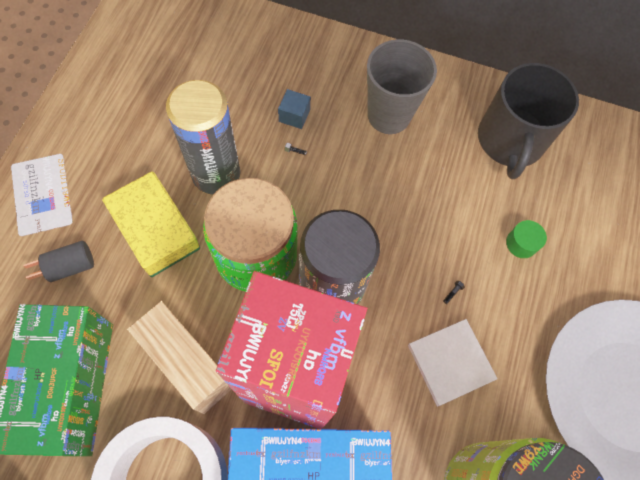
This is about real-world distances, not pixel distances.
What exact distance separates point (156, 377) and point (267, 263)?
15.9 centimetres

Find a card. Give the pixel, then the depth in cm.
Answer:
(41, 195), 59.6 cm

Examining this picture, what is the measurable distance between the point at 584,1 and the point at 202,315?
0.614 metres

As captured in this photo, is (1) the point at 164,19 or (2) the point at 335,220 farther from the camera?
(1) the point at 164,19

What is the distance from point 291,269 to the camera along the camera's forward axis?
1.843 feet

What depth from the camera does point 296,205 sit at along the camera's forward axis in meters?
0.604

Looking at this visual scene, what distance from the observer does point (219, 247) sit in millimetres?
480

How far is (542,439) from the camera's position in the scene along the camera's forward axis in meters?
0.402

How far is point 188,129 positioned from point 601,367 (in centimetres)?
45.0

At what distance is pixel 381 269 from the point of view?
58.2 centimetres

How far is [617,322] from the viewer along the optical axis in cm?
55.8

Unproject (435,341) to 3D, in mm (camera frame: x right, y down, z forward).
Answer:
(112, 99, 548)

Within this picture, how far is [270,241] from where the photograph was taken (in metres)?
0.483

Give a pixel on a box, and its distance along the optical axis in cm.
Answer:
(291, 349), 33.8 cm

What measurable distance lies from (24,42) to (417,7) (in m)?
1.252

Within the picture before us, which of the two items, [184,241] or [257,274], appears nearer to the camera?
[257,274]

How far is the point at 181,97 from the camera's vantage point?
0.490 m

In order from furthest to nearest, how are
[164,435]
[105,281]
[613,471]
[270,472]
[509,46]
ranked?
[509,46]
[105,281]
[613,471]
[164,435]
[270,472]

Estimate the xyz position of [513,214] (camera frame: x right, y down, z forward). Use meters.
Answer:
(0.209, -0.028, 0.611)
